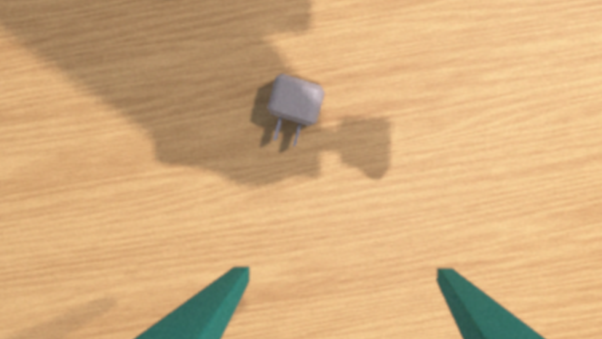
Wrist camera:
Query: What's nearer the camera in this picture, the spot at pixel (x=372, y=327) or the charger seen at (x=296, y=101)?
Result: The charger seen at (x=296, y=101)
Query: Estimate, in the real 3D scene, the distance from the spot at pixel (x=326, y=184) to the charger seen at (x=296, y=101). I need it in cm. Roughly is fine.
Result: 6 centimetres
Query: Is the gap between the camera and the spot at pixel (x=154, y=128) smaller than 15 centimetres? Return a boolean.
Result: False
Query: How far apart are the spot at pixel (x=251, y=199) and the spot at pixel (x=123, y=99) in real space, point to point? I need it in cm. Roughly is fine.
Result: 10 centimetres
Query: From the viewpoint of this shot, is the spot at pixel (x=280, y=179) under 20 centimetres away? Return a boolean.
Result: False
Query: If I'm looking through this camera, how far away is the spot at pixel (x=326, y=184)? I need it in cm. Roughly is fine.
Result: 26 centimetres
